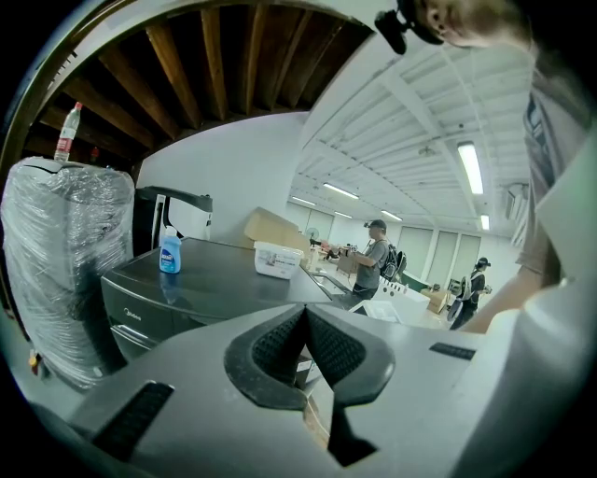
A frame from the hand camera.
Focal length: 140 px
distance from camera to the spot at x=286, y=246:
105.6 cm.
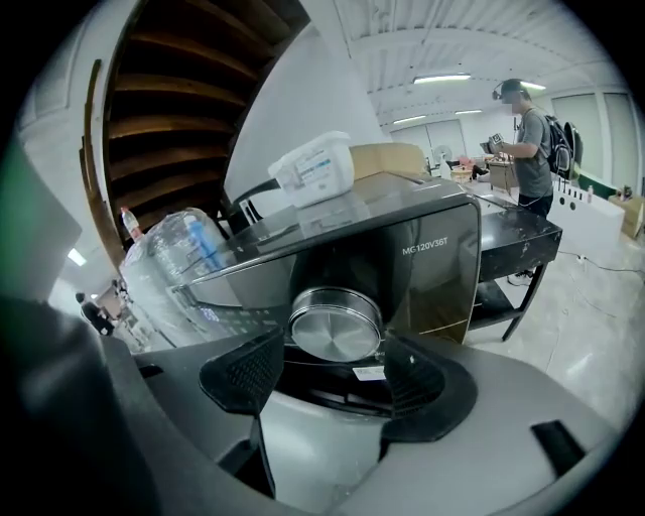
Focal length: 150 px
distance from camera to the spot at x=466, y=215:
6.1 cm.
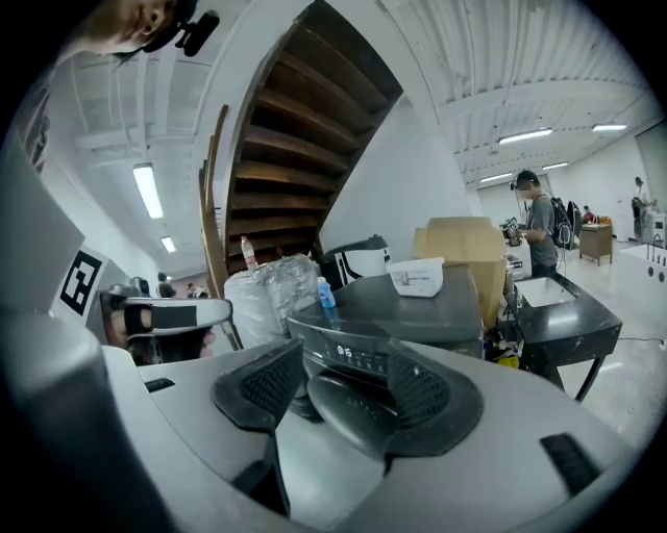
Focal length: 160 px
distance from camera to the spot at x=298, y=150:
107.7 cm.
